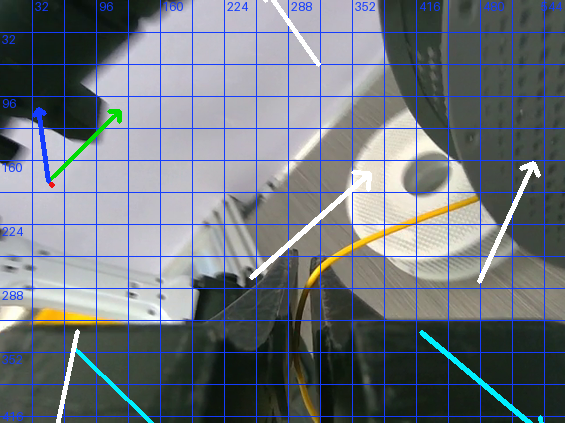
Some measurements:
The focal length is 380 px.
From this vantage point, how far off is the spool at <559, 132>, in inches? approximately 3.5 inches
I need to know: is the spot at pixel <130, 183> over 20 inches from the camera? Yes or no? yes
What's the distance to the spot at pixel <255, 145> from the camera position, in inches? approximately 28.2 inches
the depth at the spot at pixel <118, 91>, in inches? approximately 23.0 inches
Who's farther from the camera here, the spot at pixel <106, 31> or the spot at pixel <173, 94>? the spot at pixel <173, 94>
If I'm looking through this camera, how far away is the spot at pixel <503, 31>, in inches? approximately 3.1 inches
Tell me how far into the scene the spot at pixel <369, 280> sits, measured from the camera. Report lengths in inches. approximately 18.4 inches
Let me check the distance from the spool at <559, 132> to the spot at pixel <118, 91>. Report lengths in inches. approximately 23.8 inches
